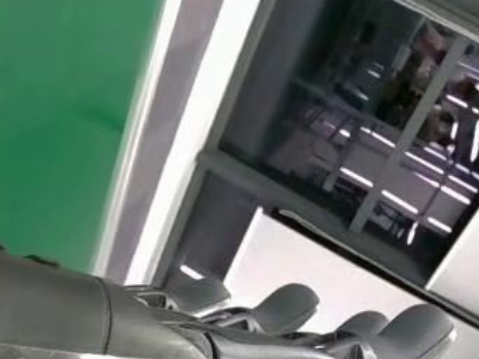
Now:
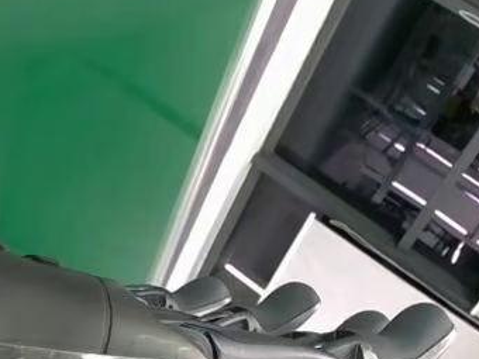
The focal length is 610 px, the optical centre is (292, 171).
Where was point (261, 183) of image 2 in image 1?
[207, 181]
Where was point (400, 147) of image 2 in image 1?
[345, 133]
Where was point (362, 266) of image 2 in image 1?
[314, 253]
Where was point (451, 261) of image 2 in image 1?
[407, 241]
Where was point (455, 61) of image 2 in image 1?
[392, 44]
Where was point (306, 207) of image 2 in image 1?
[255, 201]
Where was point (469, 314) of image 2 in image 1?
[424, 289]
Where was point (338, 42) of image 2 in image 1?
[274, 33]
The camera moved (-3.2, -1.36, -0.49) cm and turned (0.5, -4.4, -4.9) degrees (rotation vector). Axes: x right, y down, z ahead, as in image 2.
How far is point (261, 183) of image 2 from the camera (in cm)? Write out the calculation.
Match in image 1: (207, 181)
Lens distortion: small
Corrected for the turn = (207, 181) rotated by (-0.5, 4.4, 4.9) degrees = (254, 181)
Disparity in x = 254 - 261 = -7 px, too small to triangulate
Depth ≈ 335.5 cm
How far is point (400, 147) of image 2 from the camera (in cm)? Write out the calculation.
Match in image 1: (345, 133)
Lens distortion: small
Corrected for the turn = (345, 133) rotated by (-0.5, 4.4, 4.9) degrees = (395, 145)
Disparity in x = 395 - 400 = -5 px, too small to triangulate
Depth ≈ 302.1 cm
